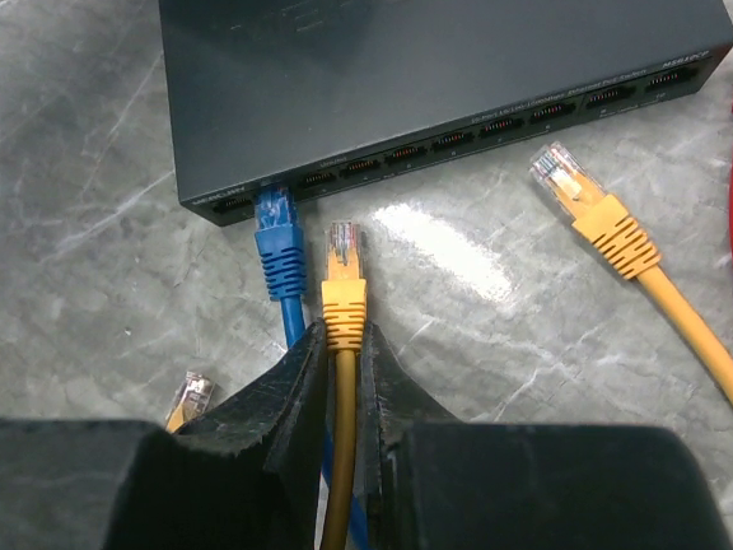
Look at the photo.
Which of the spot at x=332, y=444 and the spot at x=62, y=265 is the camera farther from? Answer in JSON.
Answer: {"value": "spot at x=62, y=265"}
Could you tell me how far apart the spot at x=332, y=444 and the spot at x=214, y=285 really are? Answer in centimeters. Answer in JSON.
Answer: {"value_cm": 6.9}
Any idea how far the spot at x=274, y=466 is from the spot at x=6, y=373? Answer in centimeters. Answer in JSON.
Answer: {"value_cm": 17.6}
How far does the spot at x=289, y=330 lie from the point of view of this shot? Answer in centimeters. Answer in JSON.
Answer: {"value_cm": 15.1}
